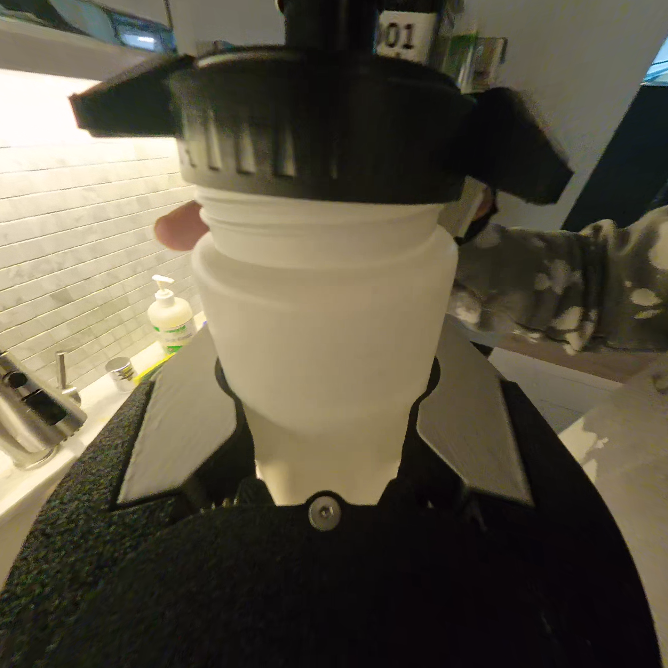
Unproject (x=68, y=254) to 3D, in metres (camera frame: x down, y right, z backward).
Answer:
(-0.130, -0.438, -0.461)

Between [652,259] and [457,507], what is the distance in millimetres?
300

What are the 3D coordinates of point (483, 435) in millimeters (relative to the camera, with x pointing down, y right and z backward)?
(26, 38, -71)

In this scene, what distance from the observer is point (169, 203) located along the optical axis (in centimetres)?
59.6

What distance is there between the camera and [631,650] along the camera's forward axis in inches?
1.59

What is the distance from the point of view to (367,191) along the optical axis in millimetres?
44

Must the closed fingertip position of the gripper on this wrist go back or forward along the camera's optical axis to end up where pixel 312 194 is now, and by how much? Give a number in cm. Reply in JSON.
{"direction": "back", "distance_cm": 10.9}

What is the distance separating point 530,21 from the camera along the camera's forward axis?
3.677ft

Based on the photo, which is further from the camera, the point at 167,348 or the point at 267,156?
the point at 167,348

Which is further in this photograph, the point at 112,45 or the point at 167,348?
the point at 167,348

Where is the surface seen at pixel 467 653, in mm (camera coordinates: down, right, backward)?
(43, 18, -38)

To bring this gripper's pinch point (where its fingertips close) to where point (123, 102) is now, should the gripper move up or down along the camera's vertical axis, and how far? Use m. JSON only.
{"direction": "up", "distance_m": 0.032}

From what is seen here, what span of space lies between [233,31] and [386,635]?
518 millimetres

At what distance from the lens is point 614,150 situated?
2.52 m

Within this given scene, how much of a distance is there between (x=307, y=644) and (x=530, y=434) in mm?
66

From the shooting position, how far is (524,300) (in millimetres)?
248

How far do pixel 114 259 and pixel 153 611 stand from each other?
0.65 meters

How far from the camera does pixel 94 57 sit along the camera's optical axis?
0.17 m

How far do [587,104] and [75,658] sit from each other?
76.41 inches

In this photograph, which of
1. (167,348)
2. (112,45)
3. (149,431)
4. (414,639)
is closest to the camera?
(414,639)

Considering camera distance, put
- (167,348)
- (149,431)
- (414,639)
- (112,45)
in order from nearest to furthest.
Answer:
(414,639)
(149,431)
(112,45)
(167,348)

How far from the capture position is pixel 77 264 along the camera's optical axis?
476mm

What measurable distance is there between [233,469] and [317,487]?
37 millimetres

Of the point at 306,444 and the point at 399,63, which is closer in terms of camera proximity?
the point at 399,63

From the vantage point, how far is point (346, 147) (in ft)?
0.14

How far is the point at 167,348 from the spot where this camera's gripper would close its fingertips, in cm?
55.9

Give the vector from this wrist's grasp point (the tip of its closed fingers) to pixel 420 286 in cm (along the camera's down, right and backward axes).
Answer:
(0.5, 1.7, 9.6)
